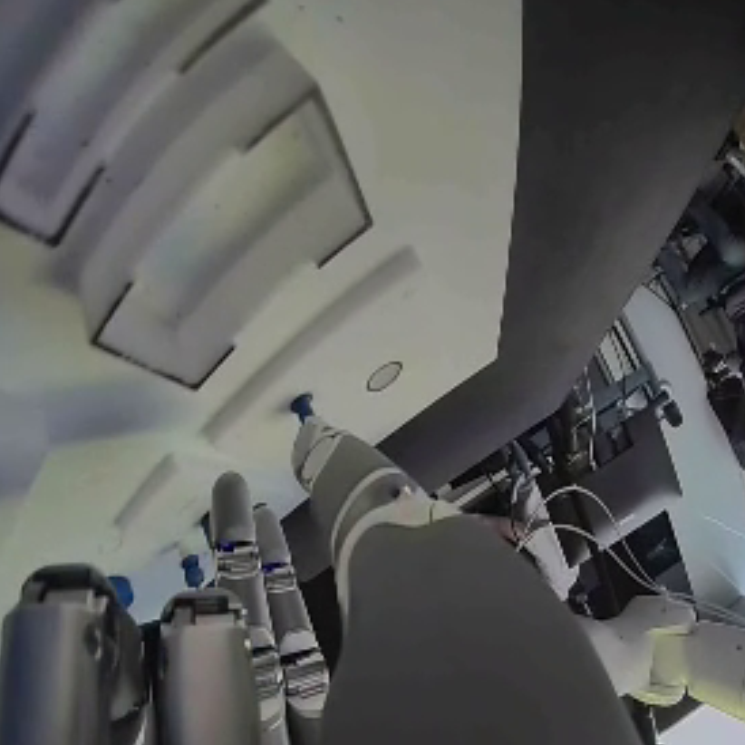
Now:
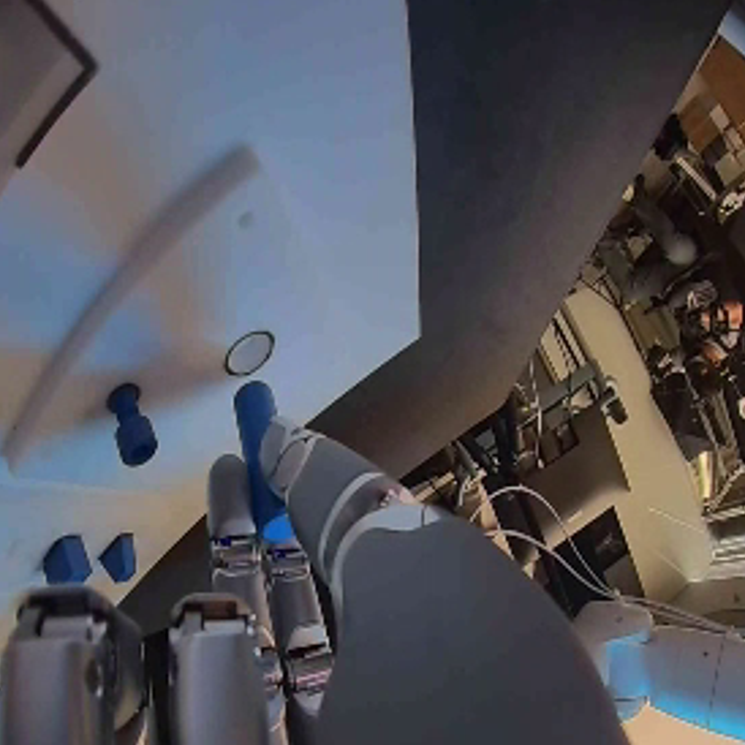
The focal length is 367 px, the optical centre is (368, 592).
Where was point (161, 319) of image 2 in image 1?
[339, 353]
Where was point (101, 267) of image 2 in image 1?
[310, 316]
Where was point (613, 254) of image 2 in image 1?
[668, 254]
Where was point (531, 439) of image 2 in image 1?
[586, 440]
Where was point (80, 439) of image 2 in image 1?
[266, 427]
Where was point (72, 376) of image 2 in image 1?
[274, 385]
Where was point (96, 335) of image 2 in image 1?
[298, 360]
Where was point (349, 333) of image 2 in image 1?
[447, 359]
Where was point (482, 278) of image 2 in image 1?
[549, 312]
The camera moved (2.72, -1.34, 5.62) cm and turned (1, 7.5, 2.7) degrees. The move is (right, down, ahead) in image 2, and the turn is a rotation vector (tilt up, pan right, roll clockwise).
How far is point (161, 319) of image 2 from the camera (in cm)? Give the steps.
In image 1: (339, 353)
Lens distortion: too large to triangulate
Depth by eye: about 9.0 cm
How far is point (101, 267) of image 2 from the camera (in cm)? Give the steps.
In image 1: (310, 316)
Lens distortion: too large to triangulate
Depth by eye: about 6.6 cm
